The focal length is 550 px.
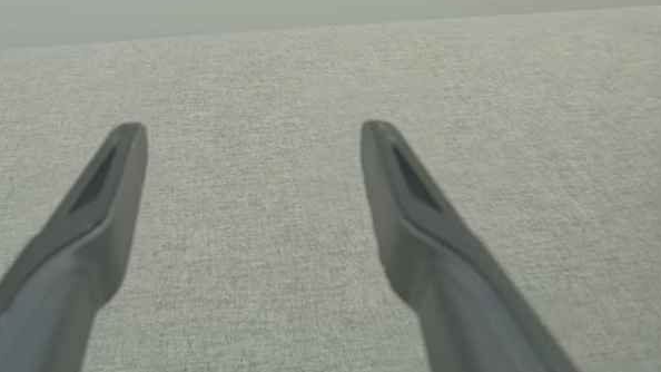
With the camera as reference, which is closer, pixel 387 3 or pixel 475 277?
pixel 475 277

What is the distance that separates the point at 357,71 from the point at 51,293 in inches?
11.84

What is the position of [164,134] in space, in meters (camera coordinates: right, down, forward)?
(-0.090, -0.028, 0.287)

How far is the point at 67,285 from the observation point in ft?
0.224

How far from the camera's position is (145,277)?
22.1cm

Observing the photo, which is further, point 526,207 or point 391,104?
point 391,104

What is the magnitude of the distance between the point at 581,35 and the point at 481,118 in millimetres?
156

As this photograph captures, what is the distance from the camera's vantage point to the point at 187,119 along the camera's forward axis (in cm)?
30.0

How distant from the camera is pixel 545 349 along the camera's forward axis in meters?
0.074

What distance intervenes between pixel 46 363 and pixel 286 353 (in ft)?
0.491

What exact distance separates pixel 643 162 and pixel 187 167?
0.738ft

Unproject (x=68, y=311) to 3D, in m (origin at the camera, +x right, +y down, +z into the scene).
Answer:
(-0.033, 0.016, 0.068)

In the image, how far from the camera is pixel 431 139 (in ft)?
0.975

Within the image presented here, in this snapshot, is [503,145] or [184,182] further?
[503,145]

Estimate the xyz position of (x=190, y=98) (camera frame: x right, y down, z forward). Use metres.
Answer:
(-0.083, -0.052, 0.317)

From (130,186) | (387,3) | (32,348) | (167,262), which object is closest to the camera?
(32,348)

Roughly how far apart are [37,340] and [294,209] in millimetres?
192

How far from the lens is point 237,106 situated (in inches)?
12.25

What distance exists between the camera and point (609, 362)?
0.215 m

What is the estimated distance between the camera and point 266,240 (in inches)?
9.43

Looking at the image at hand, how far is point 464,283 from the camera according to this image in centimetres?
8.1

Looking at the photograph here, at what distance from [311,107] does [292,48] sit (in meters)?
0.085

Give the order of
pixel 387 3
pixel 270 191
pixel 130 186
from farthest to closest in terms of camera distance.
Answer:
pixel 387 3 → pixel 270 191 → pixel 130 186
